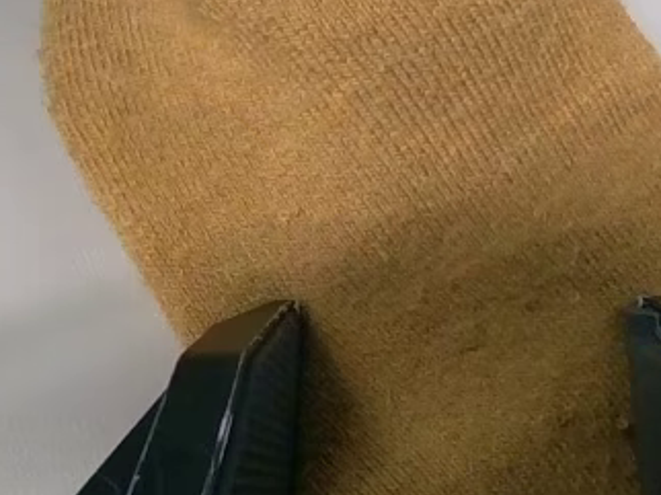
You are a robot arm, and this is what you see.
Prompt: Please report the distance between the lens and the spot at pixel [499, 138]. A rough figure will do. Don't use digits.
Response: Eleven centimetres.

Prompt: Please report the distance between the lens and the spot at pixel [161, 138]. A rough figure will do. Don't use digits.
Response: Eleven centimetres.

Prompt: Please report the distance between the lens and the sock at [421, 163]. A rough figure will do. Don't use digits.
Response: Ten centimetres.

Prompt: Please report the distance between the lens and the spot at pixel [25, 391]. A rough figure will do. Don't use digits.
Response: Ten centimetres.

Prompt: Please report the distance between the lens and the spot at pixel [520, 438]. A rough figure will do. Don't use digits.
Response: Nine centimetres.

